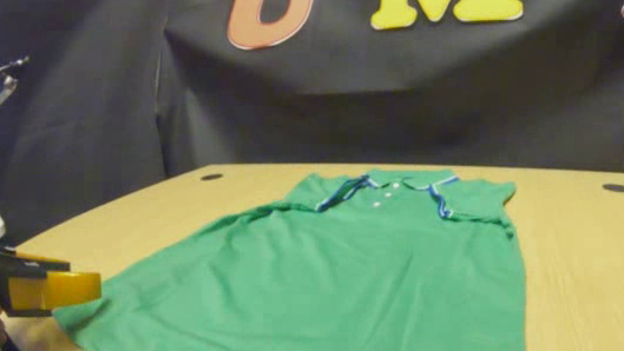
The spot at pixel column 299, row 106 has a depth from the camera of 0.952 meters.
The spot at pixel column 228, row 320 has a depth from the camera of 0.304 meters.
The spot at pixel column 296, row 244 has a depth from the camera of 0.437 meters.
